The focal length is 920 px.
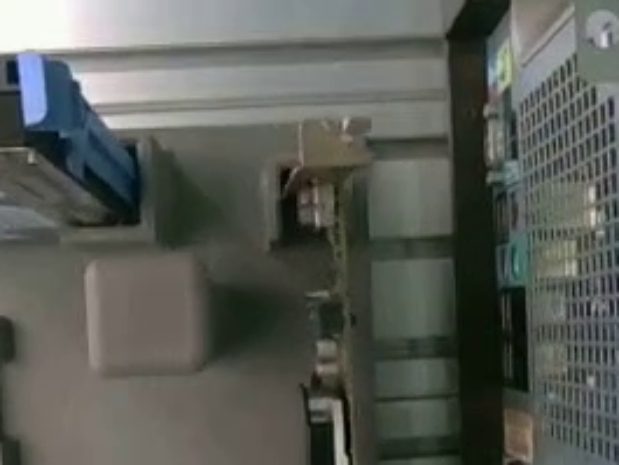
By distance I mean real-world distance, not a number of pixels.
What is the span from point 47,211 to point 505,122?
161 millimetres

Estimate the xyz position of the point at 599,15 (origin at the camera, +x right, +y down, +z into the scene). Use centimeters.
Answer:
(6.7, -5.0, 22.1)

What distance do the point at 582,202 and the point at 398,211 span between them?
121 millimetres

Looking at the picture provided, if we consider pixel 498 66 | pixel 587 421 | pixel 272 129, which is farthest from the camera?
pixel 272 129

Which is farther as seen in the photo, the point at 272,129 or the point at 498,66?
the point at 272,129

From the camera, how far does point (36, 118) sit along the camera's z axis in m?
0.204

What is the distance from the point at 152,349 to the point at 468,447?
6.68 inches

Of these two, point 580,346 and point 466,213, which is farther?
point 466,213

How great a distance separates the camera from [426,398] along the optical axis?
0.363m

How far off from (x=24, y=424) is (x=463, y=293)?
17.7cm

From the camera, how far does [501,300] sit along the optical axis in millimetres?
345

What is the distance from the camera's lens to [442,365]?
365 millimetres

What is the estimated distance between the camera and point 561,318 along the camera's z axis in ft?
0.907

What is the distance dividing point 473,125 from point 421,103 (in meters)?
0.028

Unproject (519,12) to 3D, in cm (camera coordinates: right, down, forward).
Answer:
(7.1, -7.3, 32.1)

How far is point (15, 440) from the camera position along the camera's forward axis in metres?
0.351

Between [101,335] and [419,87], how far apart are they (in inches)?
7.88

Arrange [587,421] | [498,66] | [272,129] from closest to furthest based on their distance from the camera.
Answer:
1. [587,421]
2. [498,66]
3. [272,129]

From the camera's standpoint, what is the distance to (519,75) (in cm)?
31.7

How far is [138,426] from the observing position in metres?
0.354

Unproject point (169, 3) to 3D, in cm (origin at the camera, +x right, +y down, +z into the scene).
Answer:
(-5.5, -8.9, 37.8)

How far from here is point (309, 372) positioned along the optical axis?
35.8 cm
